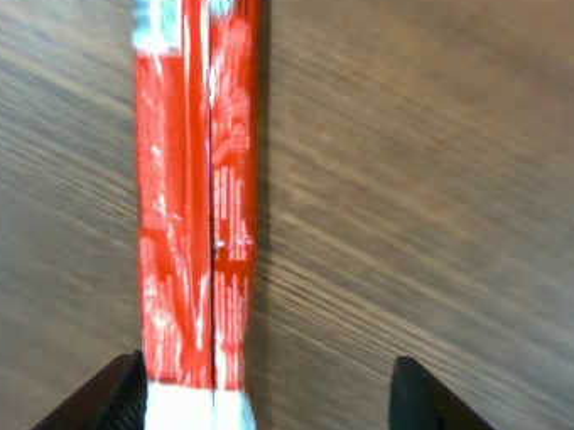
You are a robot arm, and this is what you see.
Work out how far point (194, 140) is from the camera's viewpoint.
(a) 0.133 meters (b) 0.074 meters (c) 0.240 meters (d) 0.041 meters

a

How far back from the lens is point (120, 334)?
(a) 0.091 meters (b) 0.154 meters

b

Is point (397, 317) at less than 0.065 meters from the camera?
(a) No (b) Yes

a

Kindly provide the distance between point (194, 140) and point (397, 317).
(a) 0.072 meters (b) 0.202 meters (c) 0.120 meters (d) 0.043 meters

a

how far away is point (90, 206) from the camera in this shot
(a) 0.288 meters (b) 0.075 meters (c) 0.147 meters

c

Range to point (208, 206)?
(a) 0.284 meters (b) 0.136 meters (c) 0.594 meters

b

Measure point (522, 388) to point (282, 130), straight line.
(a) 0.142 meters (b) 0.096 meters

b

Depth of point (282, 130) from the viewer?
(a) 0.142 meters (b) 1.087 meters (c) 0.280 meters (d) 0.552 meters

a

